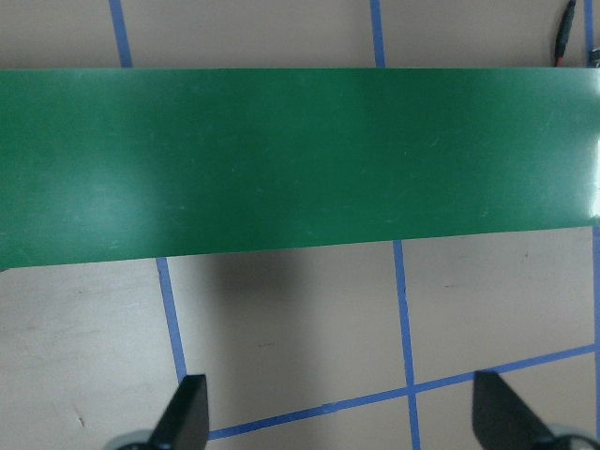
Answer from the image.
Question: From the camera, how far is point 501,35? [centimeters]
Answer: 45.7cm.

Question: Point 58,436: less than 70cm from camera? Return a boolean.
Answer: True

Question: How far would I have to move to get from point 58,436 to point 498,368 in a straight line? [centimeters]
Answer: 47.9cm.

